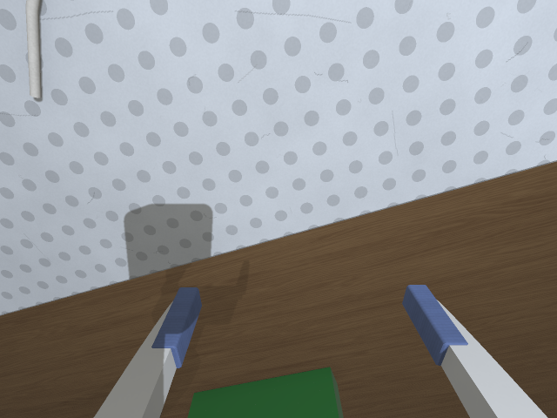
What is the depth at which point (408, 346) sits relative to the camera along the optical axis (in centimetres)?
117.8

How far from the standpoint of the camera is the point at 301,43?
102mm

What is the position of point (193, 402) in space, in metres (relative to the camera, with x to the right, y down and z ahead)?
(-0.427, 0.975, 1.316)

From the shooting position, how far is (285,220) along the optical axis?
0.141 metres

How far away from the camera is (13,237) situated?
146 mm

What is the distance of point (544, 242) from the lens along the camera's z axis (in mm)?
905

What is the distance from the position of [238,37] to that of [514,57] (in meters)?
0.110

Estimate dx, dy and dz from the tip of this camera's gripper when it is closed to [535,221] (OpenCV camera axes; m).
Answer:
(0.840, 0.002, 0.746)

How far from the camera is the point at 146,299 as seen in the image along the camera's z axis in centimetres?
103.9

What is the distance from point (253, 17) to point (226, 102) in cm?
3.2

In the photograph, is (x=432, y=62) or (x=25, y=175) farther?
(x=25, y=175)

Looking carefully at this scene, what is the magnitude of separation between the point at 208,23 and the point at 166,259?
121 mm

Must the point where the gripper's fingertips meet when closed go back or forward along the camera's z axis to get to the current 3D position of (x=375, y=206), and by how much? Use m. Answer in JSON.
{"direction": "forward", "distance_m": 0.018}

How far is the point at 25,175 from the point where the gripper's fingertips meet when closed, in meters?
0.147

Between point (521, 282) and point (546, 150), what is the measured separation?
122.1cm

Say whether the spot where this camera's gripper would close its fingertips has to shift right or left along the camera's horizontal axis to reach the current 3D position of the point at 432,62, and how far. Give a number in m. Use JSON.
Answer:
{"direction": "right", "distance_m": 0.051}

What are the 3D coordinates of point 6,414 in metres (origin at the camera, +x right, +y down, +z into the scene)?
(-1.538, 1.164, 1.479)

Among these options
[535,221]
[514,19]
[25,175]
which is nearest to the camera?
[514,19]

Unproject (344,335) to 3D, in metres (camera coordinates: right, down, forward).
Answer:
(0.287, 0.554, 1.144)

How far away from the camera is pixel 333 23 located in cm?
9.9

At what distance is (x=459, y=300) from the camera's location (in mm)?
1041

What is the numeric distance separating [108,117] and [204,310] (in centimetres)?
108.2

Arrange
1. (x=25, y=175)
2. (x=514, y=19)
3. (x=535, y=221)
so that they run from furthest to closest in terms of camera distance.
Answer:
(x=535, y=221) > (x=25, y=175) > (x=514, y=19)

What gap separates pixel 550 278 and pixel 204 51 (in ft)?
4.619

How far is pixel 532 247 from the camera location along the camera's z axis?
0.916 m

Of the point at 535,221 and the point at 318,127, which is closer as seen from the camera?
the point at 318,127
